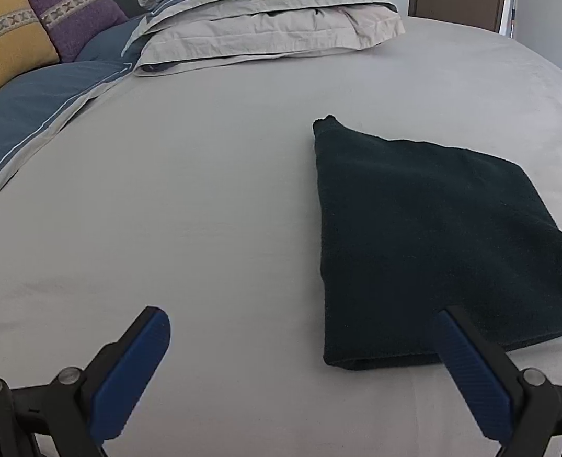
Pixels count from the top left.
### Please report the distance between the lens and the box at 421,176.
This photo doesn't show any box.

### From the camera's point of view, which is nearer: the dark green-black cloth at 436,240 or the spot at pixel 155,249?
The dark green-black cloth at 436,240

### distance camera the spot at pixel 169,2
61.4 cm

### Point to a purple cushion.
75,4

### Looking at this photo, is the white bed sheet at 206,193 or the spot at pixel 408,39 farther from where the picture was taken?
The spot at pixel 408,39

